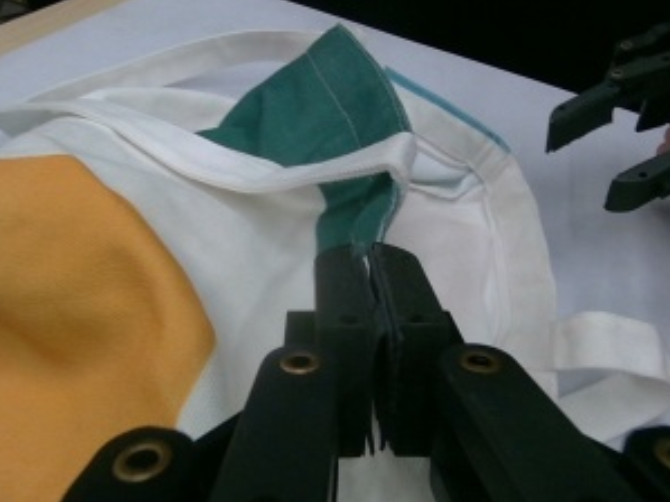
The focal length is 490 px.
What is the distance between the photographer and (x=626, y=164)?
14.78 inches

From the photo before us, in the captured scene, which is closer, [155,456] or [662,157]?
[155,456]

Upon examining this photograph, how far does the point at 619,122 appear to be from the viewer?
1.375 ft

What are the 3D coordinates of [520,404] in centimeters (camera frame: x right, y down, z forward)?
(2.3, 1.9, 6.1)

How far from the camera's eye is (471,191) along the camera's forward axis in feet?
0.961

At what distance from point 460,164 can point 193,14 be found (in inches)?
11.57

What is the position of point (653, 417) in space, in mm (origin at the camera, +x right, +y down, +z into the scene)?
(151, 79, 235)

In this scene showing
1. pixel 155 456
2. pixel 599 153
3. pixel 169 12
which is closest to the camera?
pixel 155 456

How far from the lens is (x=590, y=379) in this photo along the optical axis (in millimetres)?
242

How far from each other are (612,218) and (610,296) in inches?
2.87

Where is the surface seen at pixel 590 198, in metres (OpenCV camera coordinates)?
(0.175, -0.036, 0.340)

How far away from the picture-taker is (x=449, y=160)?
0.299 meters

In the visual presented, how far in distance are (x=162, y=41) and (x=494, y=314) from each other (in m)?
0.338

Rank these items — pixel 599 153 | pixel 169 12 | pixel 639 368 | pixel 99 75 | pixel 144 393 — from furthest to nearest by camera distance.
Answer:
pixel 169 12
pixel 599 153
pixel 99 75
pixel 639 368
pixel 144 393

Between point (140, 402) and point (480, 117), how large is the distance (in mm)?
328

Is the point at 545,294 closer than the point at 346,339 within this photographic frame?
No

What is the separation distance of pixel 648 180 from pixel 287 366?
0.684 ft

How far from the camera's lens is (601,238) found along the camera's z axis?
12.32 inches

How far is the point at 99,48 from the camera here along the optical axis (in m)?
0.372

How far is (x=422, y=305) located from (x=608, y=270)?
0.260m

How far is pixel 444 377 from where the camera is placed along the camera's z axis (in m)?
0.068

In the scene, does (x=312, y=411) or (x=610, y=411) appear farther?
(x=610, y=411)

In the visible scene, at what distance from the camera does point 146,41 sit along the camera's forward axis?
38.9 cm
